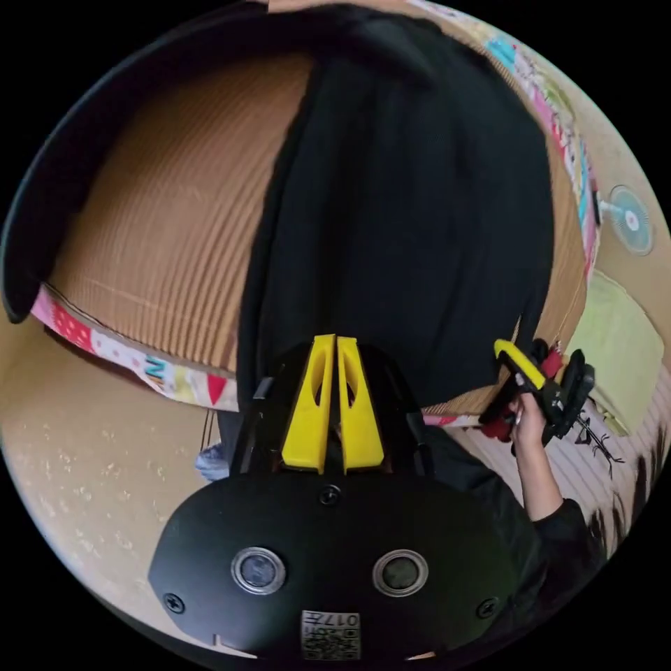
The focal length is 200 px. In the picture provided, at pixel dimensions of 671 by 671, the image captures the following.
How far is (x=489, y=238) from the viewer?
0.694 feet

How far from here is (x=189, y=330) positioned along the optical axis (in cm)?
15.6

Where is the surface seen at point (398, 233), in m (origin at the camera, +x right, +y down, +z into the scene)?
(0.060, -0.110, 0.175)

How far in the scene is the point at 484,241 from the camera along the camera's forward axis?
0.694ft

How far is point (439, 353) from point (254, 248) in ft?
0.91

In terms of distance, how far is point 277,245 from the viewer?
14.3 centimetres

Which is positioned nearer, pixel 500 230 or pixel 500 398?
pixel 500 230

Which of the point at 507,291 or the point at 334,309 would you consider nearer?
the point at 334,309

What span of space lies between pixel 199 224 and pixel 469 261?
1.010 feet

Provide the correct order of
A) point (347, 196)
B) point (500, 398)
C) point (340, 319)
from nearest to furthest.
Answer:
point (347, 196), point (340, 319), point (500, 398)

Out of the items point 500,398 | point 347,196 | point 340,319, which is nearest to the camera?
point 347,196

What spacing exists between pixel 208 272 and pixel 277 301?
68mm

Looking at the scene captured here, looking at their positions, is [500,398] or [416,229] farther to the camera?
[500,398]

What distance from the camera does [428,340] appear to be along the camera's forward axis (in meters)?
0.26

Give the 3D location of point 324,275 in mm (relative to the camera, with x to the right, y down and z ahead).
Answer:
(-13, -61, 172)

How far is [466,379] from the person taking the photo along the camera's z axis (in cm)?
33.8

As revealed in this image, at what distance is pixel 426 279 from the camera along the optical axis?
210 mm

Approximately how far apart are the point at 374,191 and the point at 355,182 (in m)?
0.02

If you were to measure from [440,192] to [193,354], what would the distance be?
31.2 centimetres

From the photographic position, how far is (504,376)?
19.14 inches

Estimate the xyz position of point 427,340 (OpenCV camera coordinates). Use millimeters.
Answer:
(121, -5, 255)

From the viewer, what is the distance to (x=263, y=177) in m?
0.12

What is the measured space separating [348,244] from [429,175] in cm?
12.0
